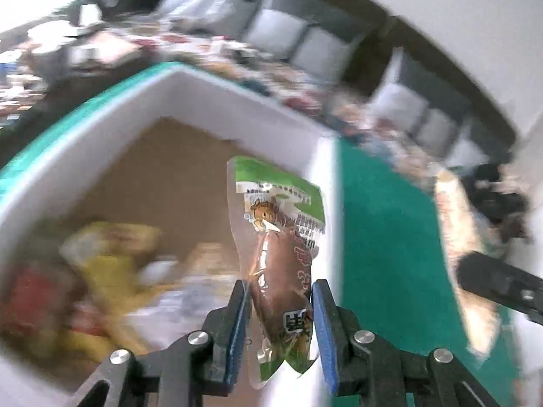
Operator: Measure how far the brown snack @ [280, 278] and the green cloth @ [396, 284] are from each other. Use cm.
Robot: 39.2 cm
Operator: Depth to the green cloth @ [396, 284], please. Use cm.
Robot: 43.9 cm
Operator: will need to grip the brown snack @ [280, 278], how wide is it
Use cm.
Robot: 3.0 cm
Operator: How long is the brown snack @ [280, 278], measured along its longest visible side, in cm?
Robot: 5.7 cm
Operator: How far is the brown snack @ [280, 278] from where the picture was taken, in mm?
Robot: 123 mm
